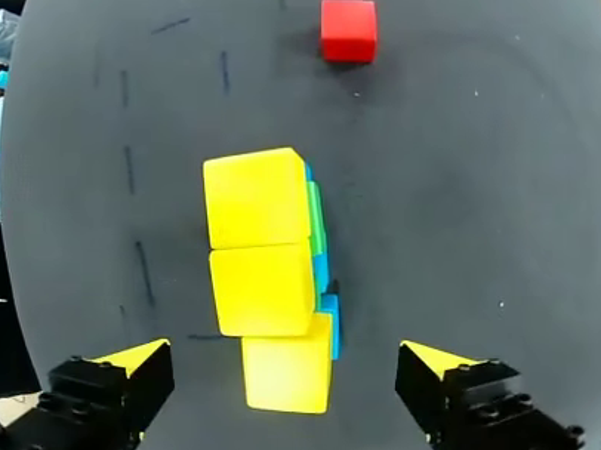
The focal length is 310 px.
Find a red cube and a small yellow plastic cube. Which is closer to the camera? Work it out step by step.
Red cube: at (348, 18), depth ~ 14.1 cm
Small yellow plastic cube: at (262, 284), depth ~ 9.8 cm
Depths: 9.8 < 14.1
Answer: small yellow plastic cube
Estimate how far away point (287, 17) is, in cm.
17.6
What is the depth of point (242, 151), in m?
0.188
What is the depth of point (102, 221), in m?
0.213
